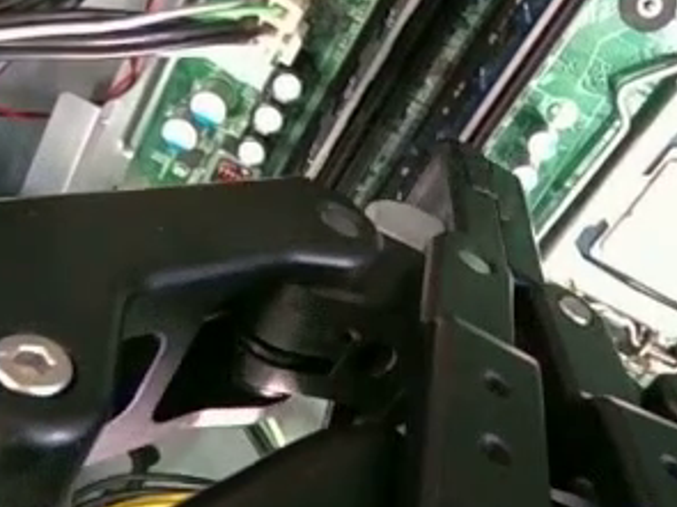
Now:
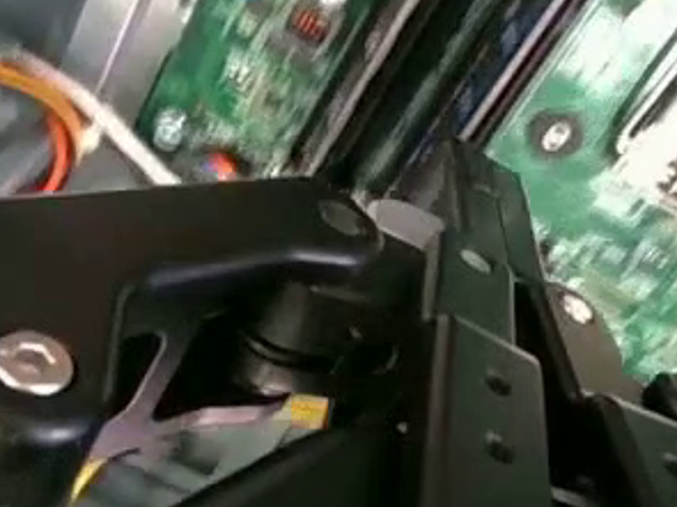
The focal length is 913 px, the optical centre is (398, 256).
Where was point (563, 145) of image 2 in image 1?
hidden
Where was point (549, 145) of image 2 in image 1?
hidden
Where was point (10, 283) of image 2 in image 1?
on the gripper
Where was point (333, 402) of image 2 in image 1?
on the gripper
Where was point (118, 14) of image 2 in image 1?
[67, 157]
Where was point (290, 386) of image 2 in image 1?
on the gripper
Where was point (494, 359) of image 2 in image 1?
on the gripper
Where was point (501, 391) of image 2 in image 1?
on the gripper
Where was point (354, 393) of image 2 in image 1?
on the gripper
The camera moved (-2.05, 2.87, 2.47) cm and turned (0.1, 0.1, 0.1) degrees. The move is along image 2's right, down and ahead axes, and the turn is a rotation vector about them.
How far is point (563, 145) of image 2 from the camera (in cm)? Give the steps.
Match in image 1: hidden, so can't triangulate
Estimated depth ~ 20.0 cm
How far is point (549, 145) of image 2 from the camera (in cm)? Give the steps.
Match in image 1: hidden, so can't triangulate
Estimated depth ~ 20.0 cm
